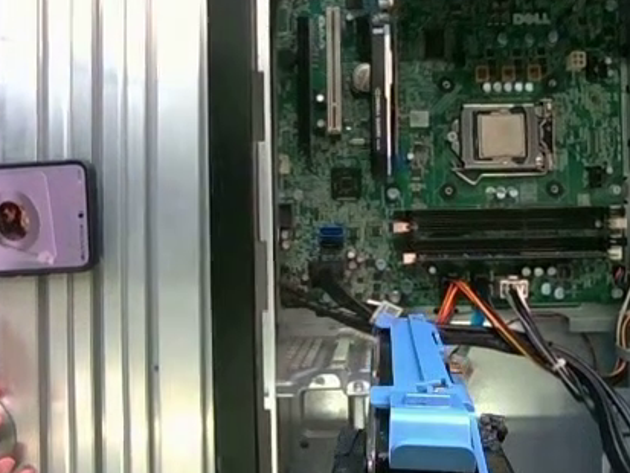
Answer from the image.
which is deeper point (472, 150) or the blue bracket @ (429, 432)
point (472, 150)

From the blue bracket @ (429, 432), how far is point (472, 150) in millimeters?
My estimate is 316 millimetres.

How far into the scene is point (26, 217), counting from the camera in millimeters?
450 millimetres.

